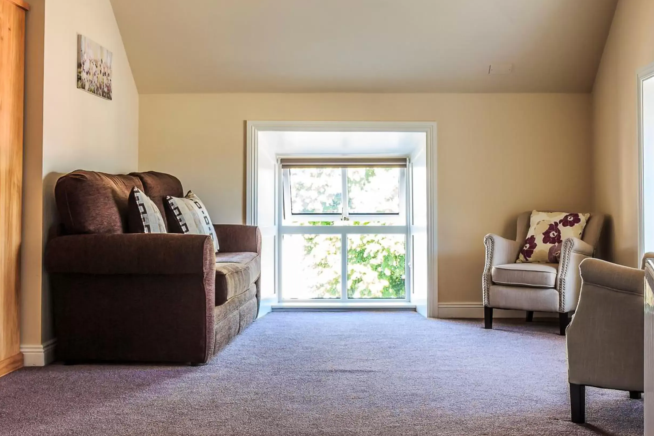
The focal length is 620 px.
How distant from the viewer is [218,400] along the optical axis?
2616 mm

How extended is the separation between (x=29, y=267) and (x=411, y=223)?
3596 mm

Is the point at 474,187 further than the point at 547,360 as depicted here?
Yes

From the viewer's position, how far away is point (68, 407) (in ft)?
8.20

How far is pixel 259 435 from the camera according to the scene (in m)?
2.17

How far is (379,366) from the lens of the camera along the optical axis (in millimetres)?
3296

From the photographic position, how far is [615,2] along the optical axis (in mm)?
4431

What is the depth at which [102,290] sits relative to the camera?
3258 mm

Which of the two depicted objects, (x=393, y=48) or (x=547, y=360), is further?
(x=393, y=48)

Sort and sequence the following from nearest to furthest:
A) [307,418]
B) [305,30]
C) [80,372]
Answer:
[307,418] → [80,372] → [305,30]

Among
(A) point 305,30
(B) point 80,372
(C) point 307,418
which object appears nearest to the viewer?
(C) point 307,418

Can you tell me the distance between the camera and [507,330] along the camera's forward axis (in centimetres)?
453

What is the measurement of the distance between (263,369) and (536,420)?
4.59 feet

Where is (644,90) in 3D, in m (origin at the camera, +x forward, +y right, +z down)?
(3.99, 2.00, -0.80)

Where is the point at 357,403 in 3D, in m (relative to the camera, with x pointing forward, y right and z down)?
(2.58, 0.12, 0.77)

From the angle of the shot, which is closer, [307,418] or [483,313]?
[307,418]

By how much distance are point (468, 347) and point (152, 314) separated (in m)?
1.93

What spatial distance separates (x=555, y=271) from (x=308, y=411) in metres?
2.60

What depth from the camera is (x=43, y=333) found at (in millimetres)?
3299

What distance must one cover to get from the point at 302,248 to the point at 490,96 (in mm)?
2235

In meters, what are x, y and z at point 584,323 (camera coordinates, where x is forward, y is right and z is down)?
(2.29, 0.93, 0.38)

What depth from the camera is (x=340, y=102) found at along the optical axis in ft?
16.9

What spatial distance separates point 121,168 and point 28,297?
1615 millimetres
